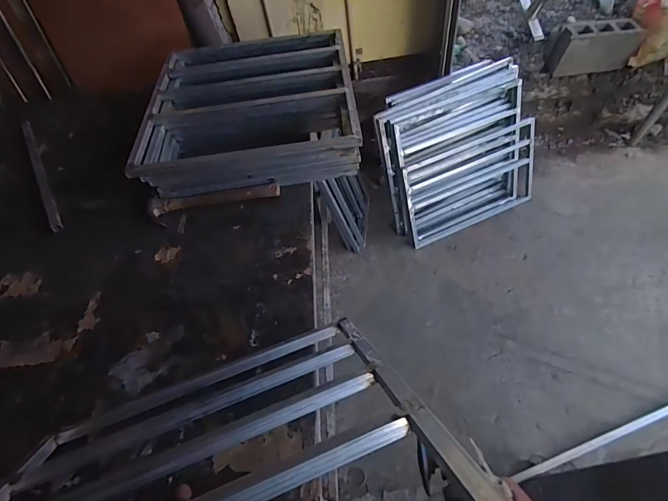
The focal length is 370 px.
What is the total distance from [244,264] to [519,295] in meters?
1.217

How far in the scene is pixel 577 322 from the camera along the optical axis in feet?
4.491

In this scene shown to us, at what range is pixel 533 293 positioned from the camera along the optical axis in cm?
152.3

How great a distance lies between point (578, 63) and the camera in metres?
1.787

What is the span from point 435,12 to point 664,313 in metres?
1.570

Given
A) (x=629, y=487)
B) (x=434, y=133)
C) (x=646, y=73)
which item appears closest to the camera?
(x=629, y=487)

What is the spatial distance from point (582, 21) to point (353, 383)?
223.3 centimetres

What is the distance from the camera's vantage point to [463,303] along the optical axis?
5.123 ft

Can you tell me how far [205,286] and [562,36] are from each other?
6.505 feet

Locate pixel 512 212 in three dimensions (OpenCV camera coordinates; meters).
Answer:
(0.838, -0.179, 1.728)

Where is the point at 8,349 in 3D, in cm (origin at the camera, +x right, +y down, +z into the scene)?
(-65.9, 20.1, 74.7)

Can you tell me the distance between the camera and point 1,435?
24.79 inches

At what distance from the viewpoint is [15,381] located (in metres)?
0.687

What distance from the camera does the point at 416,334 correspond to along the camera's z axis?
1474 millimetres

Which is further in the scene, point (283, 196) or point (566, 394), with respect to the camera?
point (566, 394)

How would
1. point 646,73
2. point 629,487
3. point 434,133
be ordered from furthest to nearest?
point 646,73 → point 434,133 → point 629,487

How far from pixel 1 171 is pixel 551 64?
2.254 m

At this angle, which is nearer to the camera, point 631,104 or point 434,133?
point 434,133

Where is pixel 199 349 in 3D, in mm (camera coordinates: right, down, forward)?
(-255, 187, 699)

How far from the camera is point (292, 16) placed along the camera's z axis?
4.808ft

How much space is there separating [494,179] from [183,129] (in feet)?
4.544

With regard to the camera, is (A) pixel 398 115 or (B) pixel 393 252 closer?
(A) pixel 398 115

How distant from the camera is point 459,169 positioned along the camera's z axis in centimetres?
162.8
